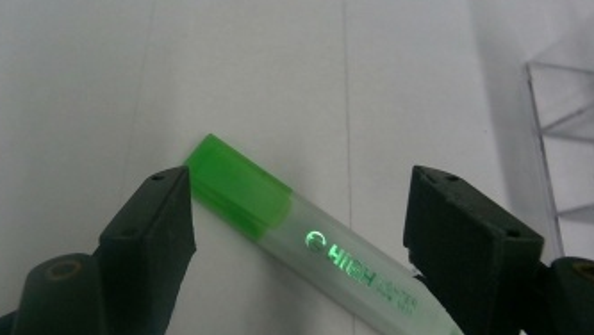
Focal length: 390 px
Prompt: What's the distance between the spot at pixel 65,50 and the spot at pixel 277,255? I need it in cm.
Response: 12.4 centimeters

Prompt: Is the spot at pixel 277,255 further back in the scene than the spot at pixel 379,191? Answer yes or no.
Response: no

Prompt: So how far away from us is the green highlighter at 316,257 in this picture? I need it in cm.
Response: 14.0 centimeters

